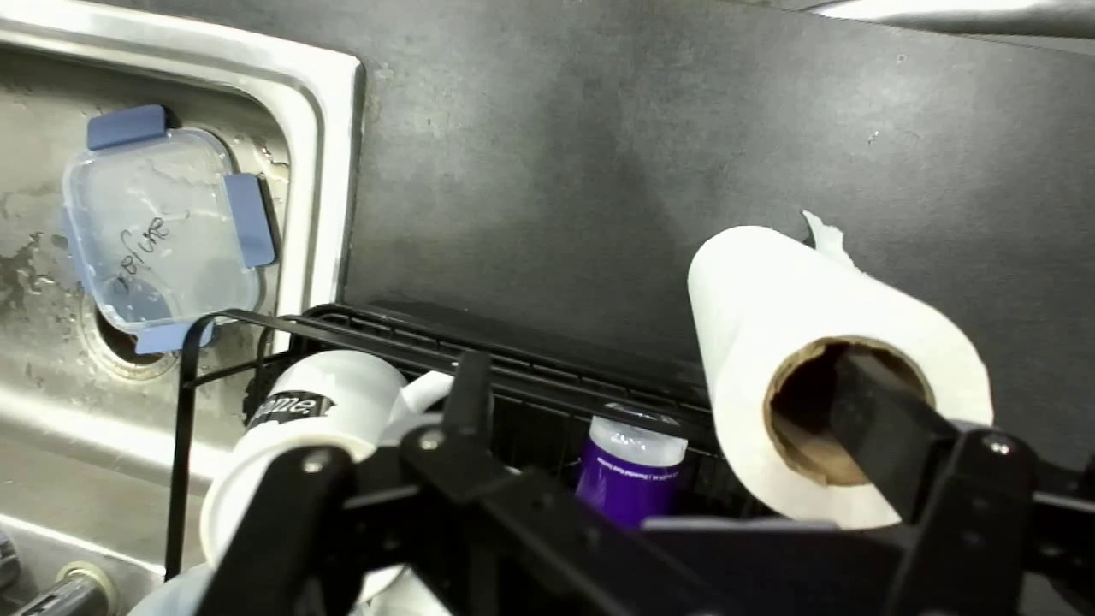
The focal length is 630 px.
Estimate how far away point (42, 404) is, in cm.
62.3
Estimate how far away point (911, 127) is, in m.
0.331
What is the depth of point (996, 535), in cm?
8.5
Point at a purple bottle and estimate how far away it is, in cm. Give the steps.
Location: (633, 456)
Endpoints: (581, 464), (677, 489)
Apparent size = √((677 − 581)² + (489 − 464)²) = 99 px
Real size ≈ 4.7 cm
Depth = focal length × real size ÷ apparent size = 630 × 4.7 ÷ 99 = 29.9 cm
